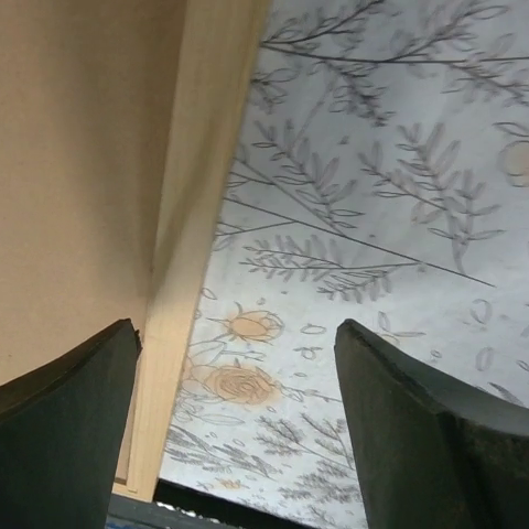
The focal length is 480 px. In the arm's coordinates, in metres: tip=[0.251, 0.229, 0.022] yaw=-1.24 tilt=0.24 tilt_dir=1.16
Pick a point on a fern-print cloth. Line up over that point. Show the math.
Fern-print cloth: at (461, 204)
Spot straight below the gripper: (244, 288)
Offset right in the image ≈ 0.059 m
Offset up in the image ≈ 0.040 m
Image right, in the arm's axes = (cos(yaw), sin(yaw)) = (cos(-1.24), sin(-1.24)) = (0.325, -0.946)
Image up, in the arm's axes = (-sin(yaw), cos(yaw)) = (0.946, 0.325)
Move = offset right × image right + offset up × image up = 0.059 × (0.325, -0.946) + 0.040 × (0.946, 0.325) = (0.057, -0.043) m
New position = tip + move = (0.251, 0.229) + (0.057, -0.043) = (0.308, 0.186) m
Distance to move = √(0.057² + (-0.043)²) = 0.071 m
Lined up before moving (within 0.02 m)? 0.071 ≥ 0.02, so no
